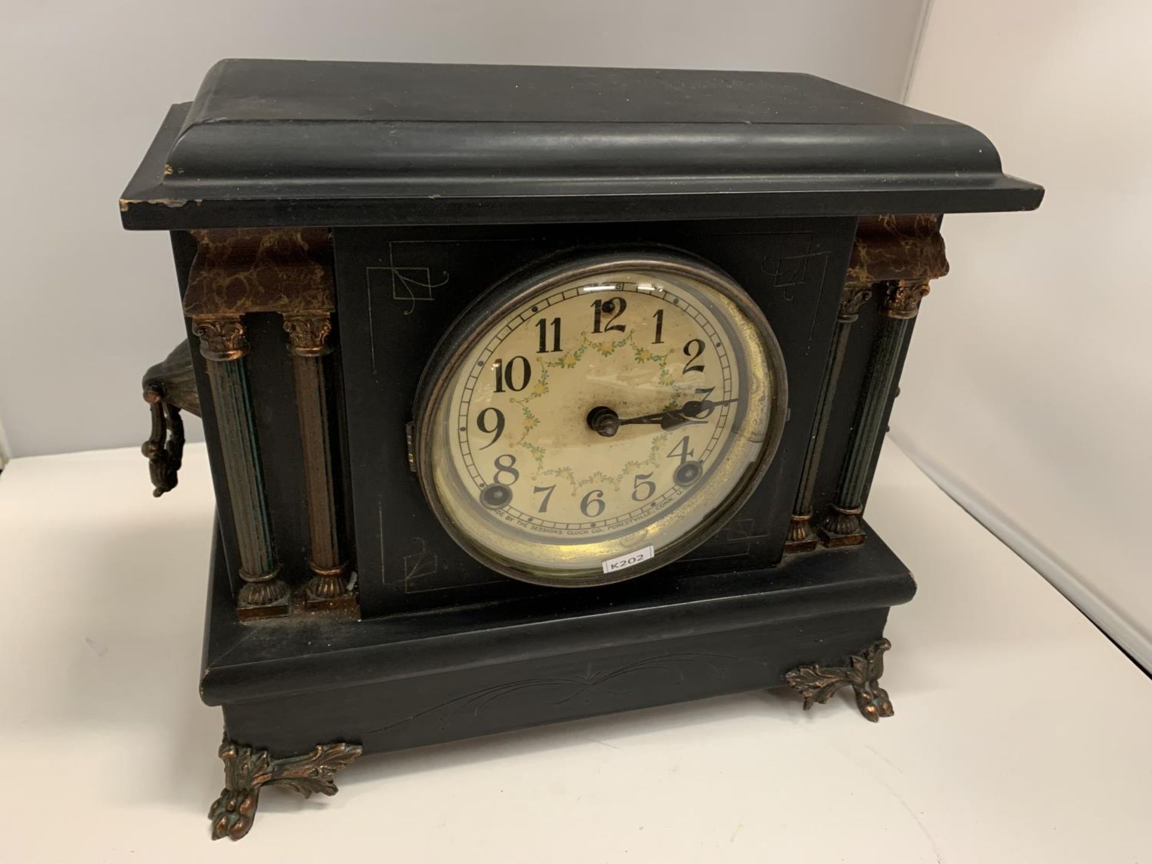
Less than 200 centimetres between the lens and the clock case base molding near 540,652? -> yes
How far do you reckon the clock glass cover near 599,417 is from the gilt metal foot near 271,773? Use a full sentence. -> The vector from the clock glass cover near 599,417 to the gilt metal foot near 271,773 has a length of 22.4 centimetres.
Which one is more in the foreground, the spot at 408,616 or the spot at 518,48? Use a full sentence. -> For the spot at 408,616 versus the spot at 518,48, closer to the camera is the spot at 408,616.
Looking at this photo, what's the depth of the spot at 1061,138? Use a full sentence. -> In camera coordinates, the spot at 1061,138 has a depth of 86.9 centimetres.
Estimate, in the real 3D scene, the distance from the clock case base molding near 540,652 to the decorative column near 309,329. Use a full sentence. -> The segment joining the clock case base molding near 540,652 and the decorative column near 309,329 has a length of 18.9 centimetres.
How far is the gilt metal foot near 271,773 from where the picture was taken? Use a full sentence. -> Seen from the camera, the gilt metal foot near 271,773 lies at a depth of 69.8 centimetres.
